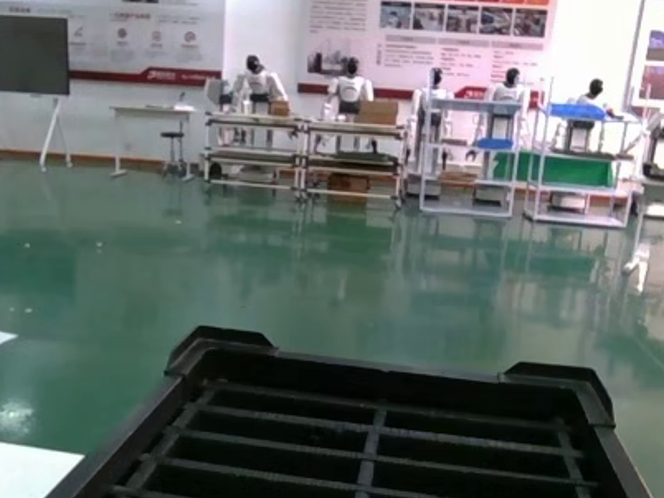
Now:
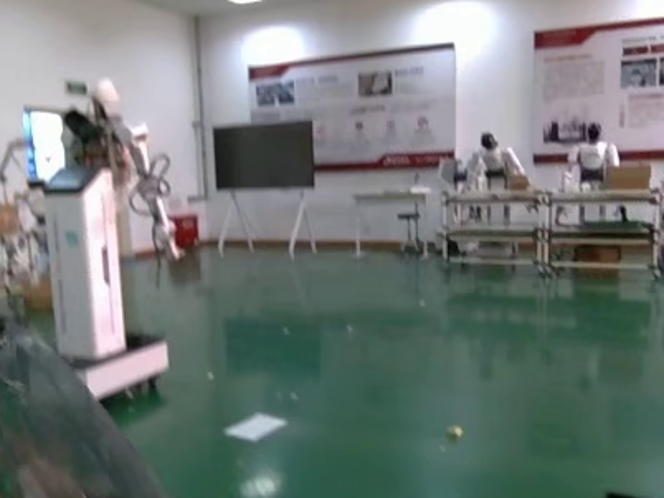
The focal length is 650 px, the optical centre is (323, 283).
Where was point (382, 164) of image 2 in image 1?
[146, 77]
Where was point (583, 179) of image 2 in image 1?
[341, 111]
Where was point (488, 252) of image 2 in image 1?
[250, 176]
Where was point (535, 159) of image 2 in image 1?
[300, 88]
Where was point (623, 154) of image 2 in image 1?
[377, 91]
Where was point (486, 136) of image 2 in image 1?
[251, 59]
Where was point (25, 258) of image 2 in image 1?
out of view
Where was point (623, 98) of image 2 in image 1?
[381, 37]
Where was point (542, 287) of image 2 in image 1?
[299, 212]
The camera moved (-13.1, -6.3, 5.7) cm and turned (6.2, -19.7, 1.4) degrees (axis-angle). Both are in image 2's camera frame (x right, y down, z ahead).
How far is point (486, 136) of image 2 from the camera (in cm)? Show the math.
Match in image 1: (251, 59)
Lens distortion: small
With the camera's turn undone = (251, 59) rotated by (-6.2, 19.7, -1.4) degrees = (472, 131)
Disparity in x = 472 − 486 = -14 px
Pixels from centre = 472 − 323 = 149 px
Depth = (focal length × move right − pixels from centre × move ahead) / disparity = (650 × (-13.1) − 149 × 5.7) / (-14) = (-8515 − 849.3) / (-14) = -9364.3 / (-14) = 668.9 cm
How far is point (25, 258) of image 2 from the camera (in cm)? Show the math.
Match in image 1: out of view, so can't triangulate
Depth ≈ 555.7 cm
